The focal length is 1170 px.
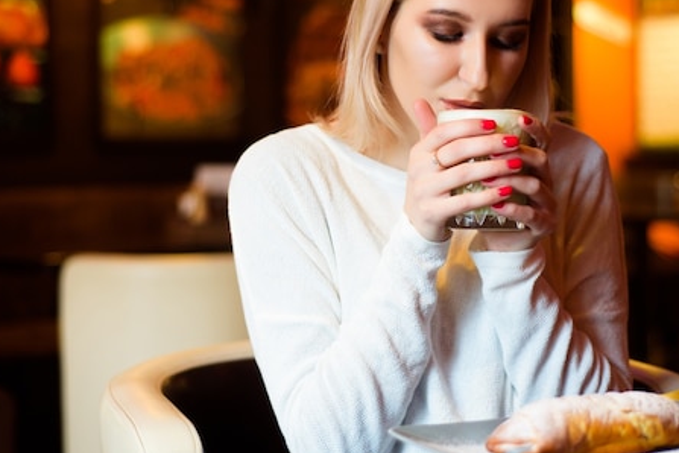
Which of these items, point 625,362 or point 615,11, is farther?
point 615,11

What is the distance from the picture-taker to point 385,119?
1598mm

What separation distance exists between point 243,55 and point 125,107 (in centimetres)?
83

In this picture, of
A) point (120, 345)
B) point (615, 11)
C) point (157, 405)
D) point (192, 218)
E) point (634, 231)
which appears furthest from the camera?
point (615, 11)

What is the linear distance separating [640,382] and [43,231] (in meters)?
4.00

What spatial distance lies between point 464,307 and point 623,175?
7.00 metres

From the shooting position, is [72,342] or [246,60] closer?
[72,342]

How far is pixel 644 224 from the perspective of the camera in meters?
5.39

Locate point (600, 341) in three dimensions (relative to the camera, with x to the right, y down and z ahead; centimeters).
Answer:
(36, 16, 159)

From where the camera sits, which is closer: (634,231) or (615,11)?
(634,231)

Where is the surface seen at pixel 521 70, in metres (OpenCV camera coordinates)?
(0.26, -0.22, 1.68)

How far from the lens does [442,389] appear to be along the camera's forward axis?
4.79ft

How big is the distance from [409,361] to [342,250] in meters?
0.22

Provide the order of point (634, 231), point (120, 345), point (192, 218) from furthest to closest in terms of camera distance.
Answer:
1. point (634, 231)
2. point (192, 218)
3. point (120, 345)

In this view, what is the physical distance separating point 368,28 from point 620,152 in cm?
720

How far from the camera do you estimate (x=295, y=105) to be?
6556 mm

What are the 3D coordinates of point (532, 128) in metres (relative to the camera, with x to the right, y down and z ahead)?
(0.20, -0.10, 1.21)

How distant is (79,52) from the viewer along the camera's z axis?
5582 millimetres

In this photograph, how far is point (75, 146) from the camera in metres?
5.63

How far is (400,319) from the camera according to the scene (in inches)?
52.0

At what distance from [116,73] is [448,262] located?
14.7 ft

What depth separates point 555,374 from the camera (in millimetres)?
1450

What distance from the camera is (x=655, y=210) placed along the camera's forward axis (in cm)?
554
